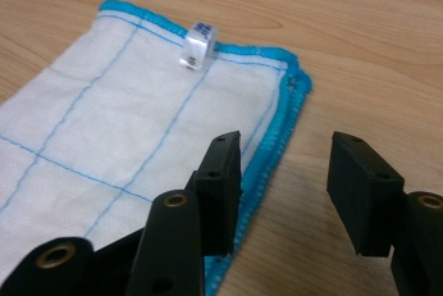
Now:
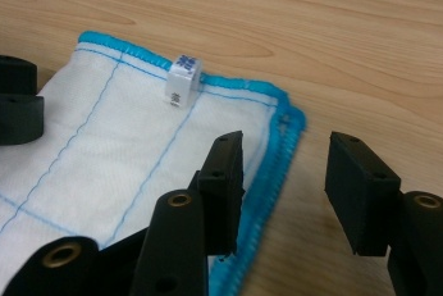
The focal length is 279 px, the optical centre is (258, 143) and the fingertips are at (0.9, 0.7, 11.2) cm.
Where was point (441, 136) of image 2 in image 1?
[440, 100]
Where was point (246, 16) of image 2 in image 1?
out of view
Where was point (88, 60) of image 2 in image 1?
[109, 25]
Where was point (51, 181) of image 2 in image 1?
[68, 130]
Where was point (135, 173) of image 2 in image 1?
[153, 127]
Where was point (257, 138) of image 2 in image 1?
[268, 99]
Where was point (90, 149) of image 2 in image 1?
[106, 101]
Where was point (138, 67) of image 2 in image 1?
[156, 32]
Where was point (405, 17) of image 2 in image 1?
out of view
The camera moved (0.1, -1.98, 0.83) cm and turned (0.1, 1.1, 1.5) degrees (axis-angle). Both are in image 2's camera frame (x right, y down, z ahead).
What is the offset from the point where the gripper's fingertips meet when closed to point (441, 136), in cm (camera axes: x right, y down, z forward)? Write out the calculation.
Same point in image 1: (440, 100)
Lens distortion: small
Corrected for the turn = (440, 100) rotated by (-0.1, -1.1, -1.5) degrees = (431, 96)
Disparity in y = 96 - 136 = -40 px
Pixels from centre = 96 - 143 = -47 px
Depth = (focal length · move down - pixels from centre · move ahead) / disparity = (279 · (-1.98) - (-47) · 0.83) / (-40) = (-552.42 - (-39.01)) / (-40) = -513.41 / (-40) = 12.8 cm
Right of the camera = (x - centre x) · depth / focal length = (441 - 258) · 12.8 / 279 = 8.4 cm
Down from the camera = (y - centre y) · depth / focal length = (136 - 143) · 12.8 / 279 = -0.3 cm
From the fingertips = (right, down, depth) - fingertips = (8.4, -0.3, 12.8) - (0.9, 0.7, 11.2) = (7.5, -1.0, 1.6) cm
If I closed now, would that point be between the fingertips? no
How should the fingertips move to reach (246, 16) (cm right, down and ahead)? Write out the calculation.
Same point in image 1: out of view, so can't triangulate
Depth ≈ 17.7 cm
Right of the camera = (x - centre x) · depth / focal length = (246 - 258) · 17.7 / 279 = -0.8 cm
Down from the camera = (y - centre y) · depth / focal length = (16 - 143) · 17.7 / 279 = -8.1 cm
From the fingertips = (right, down, depth) - fingertips = (-0.8, -8.1, 17.7) - (0.9, 0.7, 11.2) = (-1.7, -8.8, 6.5) cm
If I closed now, would that point be between the fingertips? no
